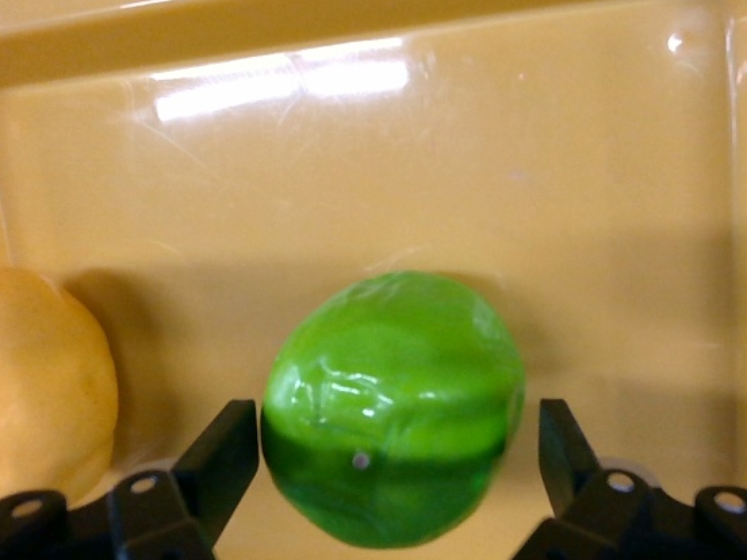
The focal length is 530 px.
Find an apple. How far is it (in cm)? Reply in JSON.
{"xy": [390, 384], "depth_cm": 12.6}
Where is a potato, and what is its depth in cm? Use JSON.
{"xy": [38, 384], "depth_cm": 16.5}
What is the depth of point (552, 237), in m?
0.179
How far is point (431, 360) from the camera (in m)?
0.129
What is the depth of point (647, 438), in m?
0.181
